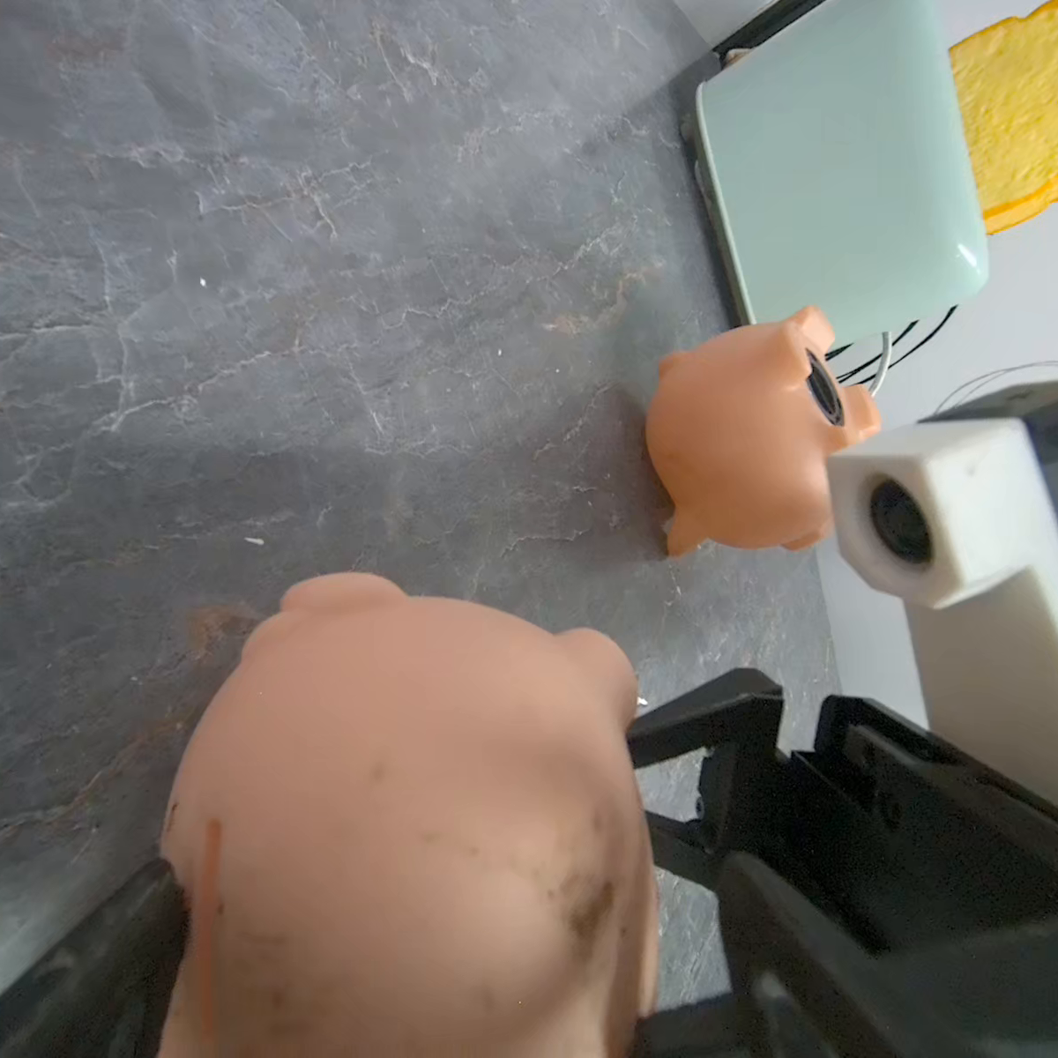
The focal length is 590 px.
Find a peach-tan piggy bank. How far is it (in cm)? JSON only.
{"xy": [750, 413], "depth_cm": 29.5}
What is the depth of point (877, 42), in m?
0.399
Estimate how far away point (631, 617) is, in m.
0.322
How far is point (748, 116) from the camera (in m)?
0.456
